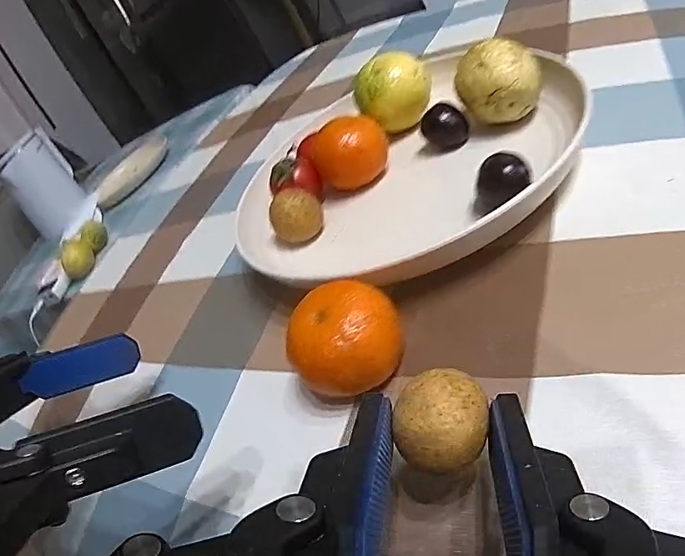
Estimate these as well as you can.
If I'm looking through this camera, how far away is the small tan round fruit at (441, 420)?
11.2 cm
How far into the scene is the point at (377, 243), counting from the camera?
23.9 cm
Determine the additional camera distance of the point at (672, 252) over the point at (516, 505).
7.9 cm
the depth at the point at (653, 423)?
12.0 cm
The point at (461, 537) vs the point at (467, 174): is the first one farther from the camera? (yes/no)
no
